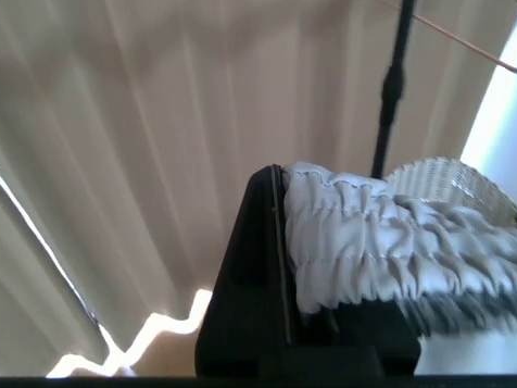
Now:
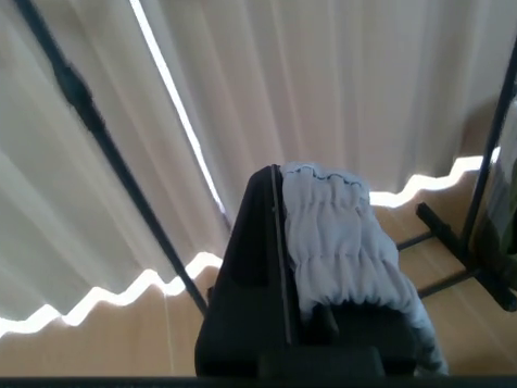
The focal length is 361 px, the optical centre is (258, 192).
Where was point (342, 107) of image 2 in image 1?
[221, 196]
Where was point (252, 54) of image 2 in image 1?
[112, 151]
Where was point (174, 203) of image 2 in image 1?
[24, 308]
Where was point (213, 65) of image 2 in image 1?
[65, 160]
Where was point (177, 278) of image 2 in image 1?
out of view
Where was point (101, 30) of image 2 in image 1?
out of view
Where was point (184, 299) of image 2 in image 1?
out of view
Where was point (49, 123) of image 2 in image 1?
out of view
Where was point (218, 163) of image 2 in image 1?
[79, 263]
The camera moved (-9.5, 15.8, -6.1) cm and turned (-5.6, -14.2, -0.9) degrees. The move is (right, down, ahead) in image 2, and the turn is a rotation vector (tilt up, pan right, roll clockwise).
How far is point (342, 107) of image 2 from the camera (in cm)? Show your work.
Same point in image 1: (221, 196)
Lens distortion: small
Without the rotation = (221, 196) rotated by (5.6, 14.2, 0.9) degrees = (311, 161)
Parallax in y = 161 - 107 = 54 px
Pixels from centre = 161 - 192 = -31 px
Depth = (focal length * move down - pixels from centre * move ahead) / parallax = (361 * 15.8 - (-31) * (-6.1)) / 54 = (5703.8 - 189.1) / 54 = 5514.7 / 54 = 102.1 cm
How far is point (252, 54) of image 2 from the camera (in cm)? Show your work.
Same point in image 1: (112, 151)
Lens distortion: small
Without the rotation = (112, 151) rotated by (5.6, 14.2, 0.9) degrees = (208, 117)
Parallax in y = 117 - 54 = 63 px
Pixels from centre = 117 - 192 = -75 px
Depth = (focal length * move down - pixels from centre * move ahead) / parallax = (361 * 15.8 - (-75) * (-6.1)) / 63 = (5703.8 - 457.5) / 63 = 5246.3 / 63 = 83.3 cm
